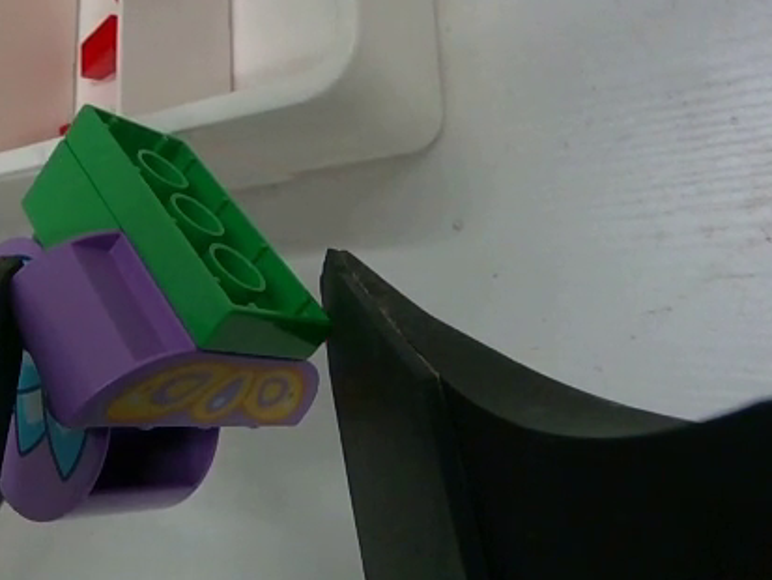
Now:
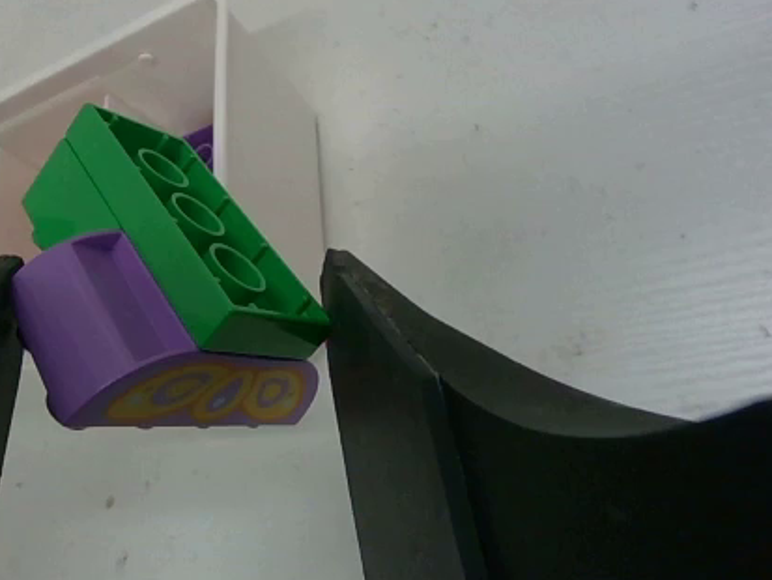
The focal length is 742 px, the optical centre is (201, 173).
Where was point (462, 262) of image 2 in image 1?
[650, 19]
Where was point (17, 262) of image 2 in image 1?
on the gripper
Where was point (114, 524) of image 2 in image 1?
hidden
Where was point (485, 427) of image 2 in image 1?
on the gripper
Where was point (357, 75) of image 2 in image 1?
out of view
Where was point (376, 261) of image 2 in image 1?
[513, 23]
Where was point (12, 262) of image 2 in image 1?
on the gripper
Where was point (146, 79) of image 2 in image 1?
out of view
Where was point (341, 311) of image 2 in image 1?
on the gripper
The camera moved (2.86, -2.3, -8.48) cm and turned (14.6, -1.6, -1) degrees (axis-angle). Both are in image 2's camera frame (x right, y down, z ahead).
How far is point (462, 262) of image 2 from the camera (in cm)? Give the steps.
In image 1: (650, 19)
Lens distortion: small
Corrected for the turn = (650, 19) rotated by (-14.6, 1.6, 1) degrees = (671, 217)
Shift in x = 671 − 462 = 209 px
Pixels from centre = 671 − 201 = 470 px
Depth = (focal length × move right − pixels from centre × move ahead) ÷ shift = (742 × 2.86 − 470 × (-8.48)) ÷ 209 = (2122.12 − (-3985.6)) ÷ 209 = 6107.72 ÷ 209 = 29.2 cm
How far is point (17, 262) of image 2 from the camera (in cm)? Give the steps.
In image 1: it moves with the camera, so can't triangulate
Depth by eye ≈ 14.3 cm
